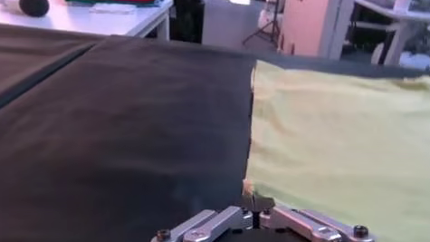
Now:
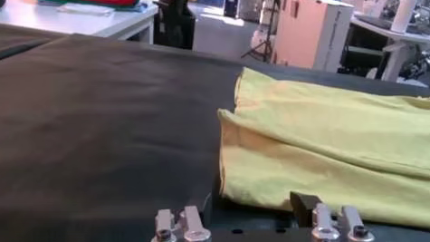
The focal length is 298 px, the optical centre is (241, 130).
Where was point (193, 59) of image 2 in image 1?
[213, 54]
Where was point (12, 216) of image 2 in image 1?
[122, 173]
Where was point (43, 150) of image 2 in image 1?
[124, 132]
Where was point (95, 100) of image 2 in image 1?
[147, 94]
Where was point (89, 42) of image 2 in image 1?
[126, 42]
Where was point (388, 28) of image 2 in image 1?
[391, 8]
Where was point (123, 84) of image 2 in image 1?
[164, 80]
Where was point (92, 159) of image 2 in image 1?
[158, 137]
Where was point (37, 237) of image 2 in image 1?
[141, 184]
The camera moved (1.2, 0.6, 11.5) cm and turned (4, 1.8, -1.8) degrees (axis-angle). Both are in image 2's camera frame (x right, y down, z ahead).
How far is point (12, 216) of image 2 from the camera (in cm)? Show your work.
Same point in image 1: (122, 173)
Lens distortion: small
Without the rotation = (122, 173) rotated by (-4, -1.8, 1.8) degrees = (108, 191)
Shift in x = 108 - 12 = 96 px
Pixels from centre = 108 - 241 = -133 px
Depth = (focal length × move right - pixels from centre × move ahead) / shift = (298 × 1.2 - (-133) × 11.5) / 96 = (357.6 - (-1529.5)) / 96 = 1887.1 / 96 = 19.7 cm
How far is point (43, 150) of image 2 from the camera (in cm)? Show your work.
Same point in image 1: (124, 132)
Lens distortion: small
Without the rotation = (124, 132) rotated by (-4, -1.8, 1.8) degrees = (112, 149)
Shift in x = 112 - 43 = 69 px
Pixels from centre = 112 - 241 = -129 px
Depth = (focal length × move right - pixels from centre × move ahead) / shift = (298 × 1.2 - (-129) × 11.5) / 69 = (357.6 - (-1483.5)) / 69 = 1841.1 / 69 = 26.7 cm
